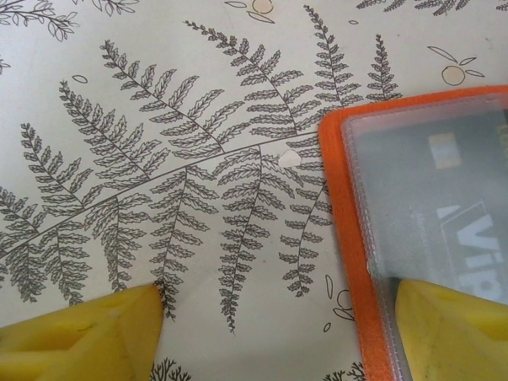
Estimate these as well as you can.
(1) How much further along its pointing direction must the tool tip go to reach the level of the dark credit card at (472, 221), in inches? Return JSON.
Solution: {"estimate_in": 0.6}
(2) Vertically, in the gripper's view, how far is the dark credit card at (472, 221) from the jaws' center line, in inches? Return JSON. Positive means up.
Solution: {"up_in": 0.7}
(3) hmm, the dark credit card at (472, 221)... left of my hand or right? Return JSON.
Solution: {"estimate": "right"}
